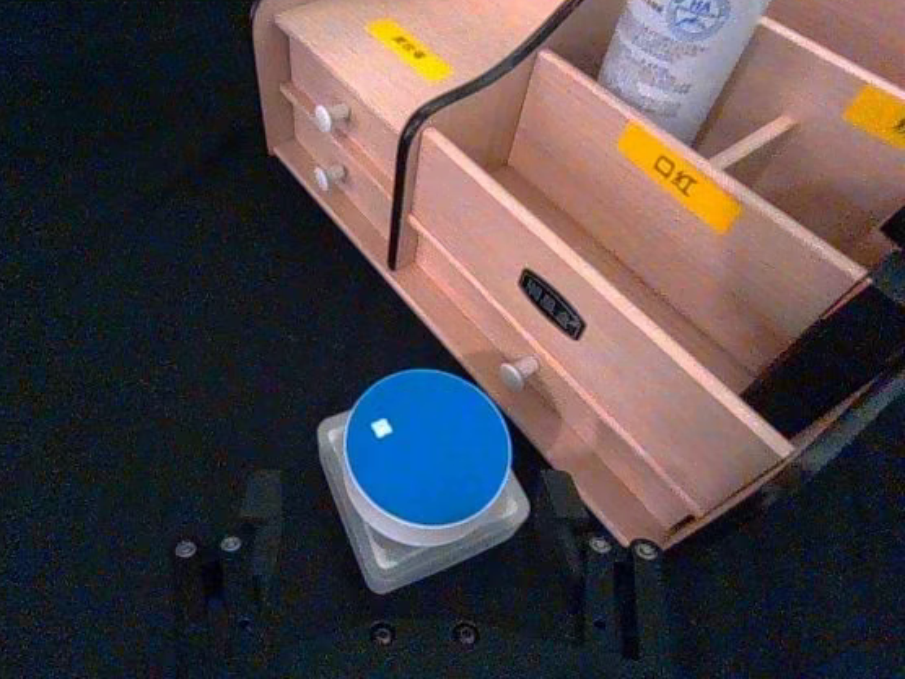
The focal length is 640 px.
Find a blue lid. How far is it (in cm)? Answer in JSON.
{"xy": [425, 438], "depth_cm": 20.5}
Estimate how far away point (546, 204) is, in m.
0.28
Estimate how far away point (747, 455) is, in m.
0.18
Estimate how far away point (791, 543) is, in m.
0.24
